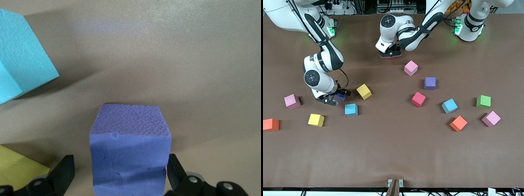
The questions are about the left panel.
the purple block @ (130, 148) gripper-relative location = 1.0 cm right, 2.9 cm up, 4.6 cm back
